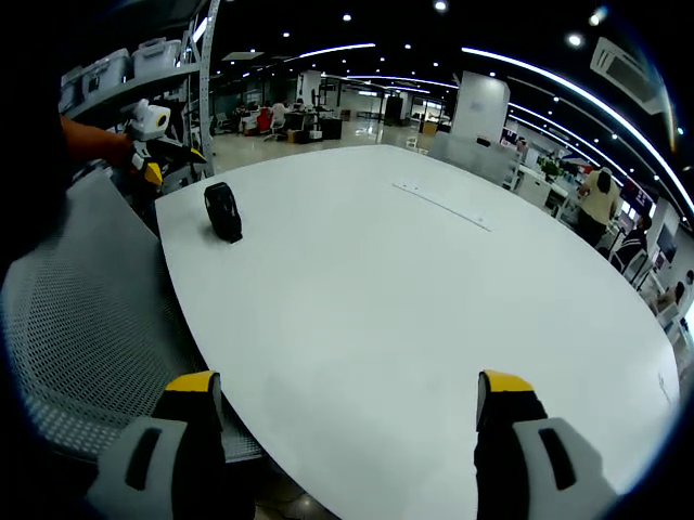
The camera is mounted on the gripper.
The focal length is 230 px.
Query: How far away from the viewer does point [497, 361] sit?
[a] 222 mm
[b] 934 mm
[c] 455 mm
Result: a
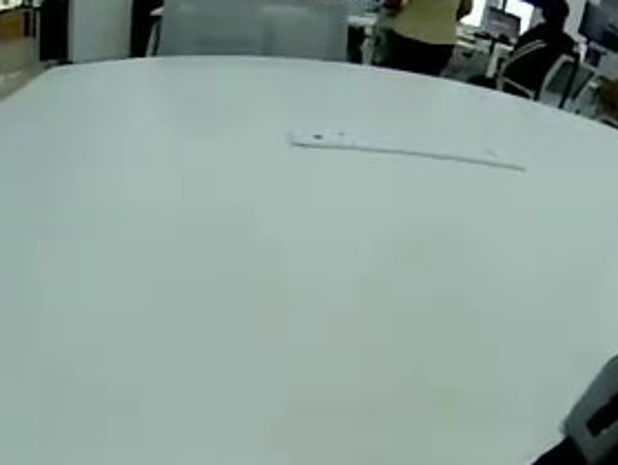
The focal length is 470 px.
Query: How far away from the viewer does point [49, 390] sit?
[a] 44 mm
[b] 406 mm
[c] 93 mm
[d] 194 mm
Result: d
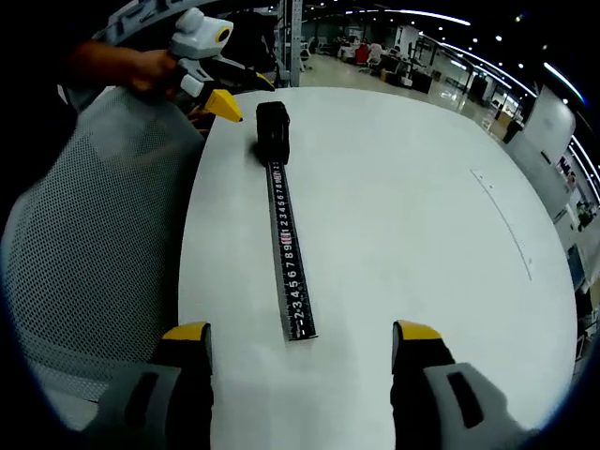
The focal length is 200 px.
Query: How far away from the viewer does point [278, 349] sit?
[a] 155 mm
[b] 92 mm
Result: a
